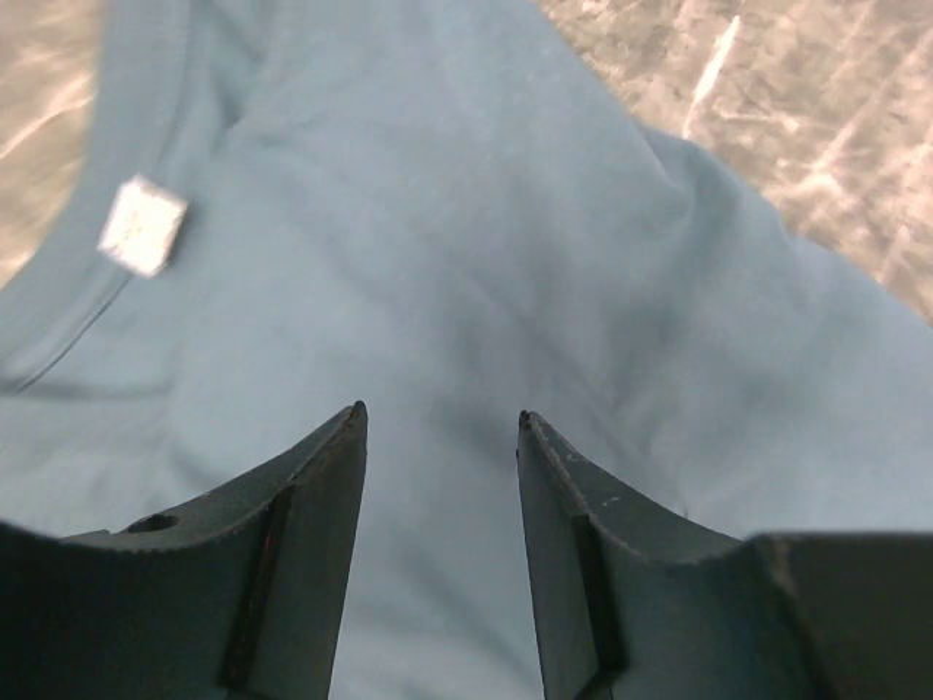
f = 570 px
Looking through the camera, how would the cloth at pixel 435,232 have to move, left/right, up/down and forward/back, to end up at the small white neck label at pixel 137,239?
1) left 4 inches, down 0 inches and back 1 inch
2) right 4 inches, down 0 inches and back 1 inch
1) left 4 inches, down 0 inches and back 1 inch
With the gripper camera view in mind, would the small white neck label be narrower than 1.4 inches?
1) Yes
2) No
1) Yes
